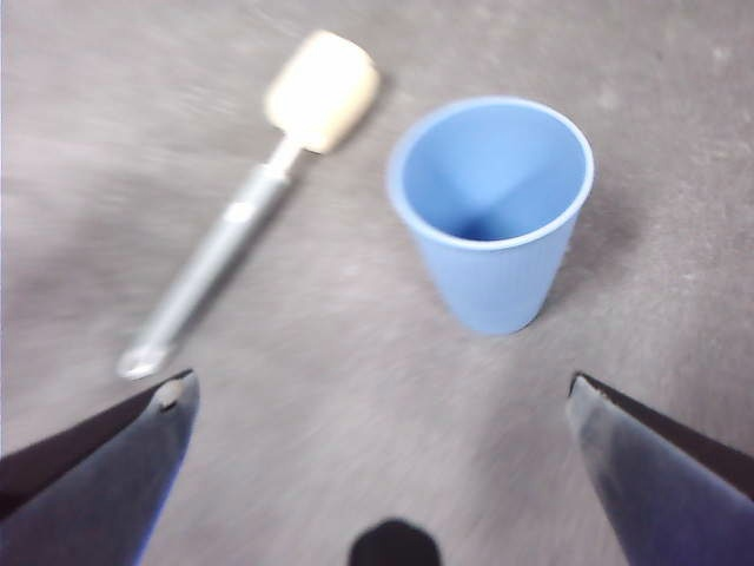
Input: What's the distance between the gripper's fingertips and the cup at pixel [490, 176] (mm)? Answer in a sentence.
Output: The cup at pixel [490, 176] lies roughly 174 millimetres from the fingertips.
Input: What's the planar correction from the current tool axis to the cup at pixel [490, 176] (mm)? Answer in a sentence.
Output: To line the gripper up with the cup at pixel [490, 176] in its own frame, it should move 55 millimetres right and 23 millimetres up.
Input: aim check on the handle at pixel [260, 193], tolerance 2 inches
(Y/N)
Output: N
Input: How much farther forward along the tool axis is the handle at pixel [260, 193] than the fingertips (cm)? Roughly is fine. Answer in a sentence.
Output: The approach-axis offset between the TCP and the handle at pixel [260, 193] is 25 centimetres.
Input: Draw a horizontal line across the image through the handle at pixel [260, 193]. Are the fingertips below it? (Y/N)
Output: Y.
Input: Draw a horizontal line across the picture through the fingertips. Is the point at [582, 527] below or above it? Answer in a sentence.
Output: The point at [582, 527] appears below the fingertips in the picture.
